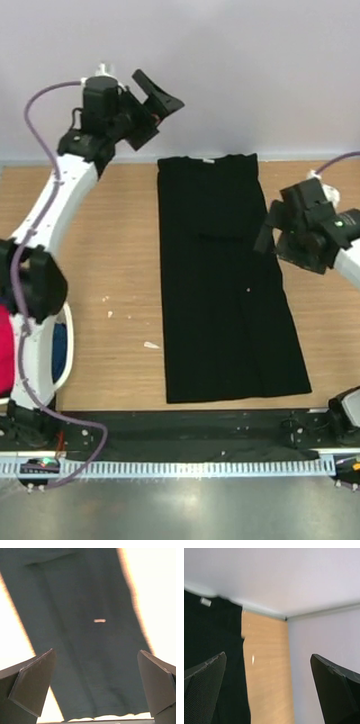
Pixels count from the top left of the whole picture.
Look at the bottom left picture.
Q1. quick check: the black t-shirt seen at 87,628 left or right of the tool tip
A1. The black t-shirt seen at 87,628? left.

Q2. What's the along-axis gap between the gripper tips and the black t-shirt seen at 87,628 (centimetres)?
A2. 14.0 cm more.

